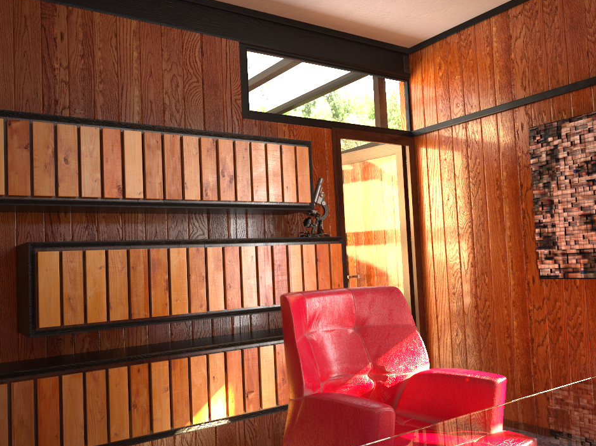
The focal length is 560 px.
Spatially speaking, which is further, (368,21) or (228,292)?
(368,21)

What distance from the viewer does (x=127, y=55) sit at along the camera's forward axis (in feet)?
9.61

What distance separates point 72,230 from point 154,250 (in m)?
0.44

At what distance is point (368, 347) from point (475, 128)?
1980 mm

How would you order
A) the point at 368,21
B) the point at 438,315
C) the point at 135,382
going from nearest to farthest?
the point at 135,382 < the point at 368,21 < the point at 438,315

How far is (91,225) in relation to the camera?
2.76 meters

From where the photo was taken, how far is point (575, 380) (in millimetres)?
3063

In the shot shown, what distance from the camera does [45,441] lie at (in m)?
2.27

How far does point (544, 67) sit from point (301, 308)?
7.11ft

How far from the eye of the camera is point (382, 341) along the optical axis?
2210 millimetres

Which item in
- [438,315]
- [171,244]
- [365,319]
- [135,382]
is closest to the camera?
[365,319]

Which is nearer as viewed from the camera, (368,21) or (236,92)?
(236,92)

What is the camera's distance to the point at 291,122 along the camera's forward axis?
137 inches

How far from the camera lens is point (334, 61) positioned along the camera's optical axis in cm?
371

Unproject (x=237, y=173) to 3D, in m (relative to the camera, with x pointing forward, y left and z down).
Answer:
(2.87, 0.31, -0.25)

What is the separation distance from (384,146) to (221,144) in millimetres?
1710

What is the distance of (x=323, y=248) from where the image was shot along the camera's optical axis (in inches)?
123

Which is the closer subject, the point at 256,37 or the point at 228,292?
the point at 228,292

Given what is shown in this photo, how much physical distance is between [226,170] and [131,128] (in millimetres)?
494

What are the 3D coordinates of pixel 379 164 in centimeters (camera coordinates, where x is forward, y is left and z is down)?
(423, -61, -44)

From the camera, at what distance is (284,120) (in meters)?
3.45

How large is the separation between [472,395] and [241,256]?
1.36 metres

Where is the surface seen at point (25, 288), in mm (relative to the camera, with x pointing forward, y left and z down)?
(2378, 1145, 274)
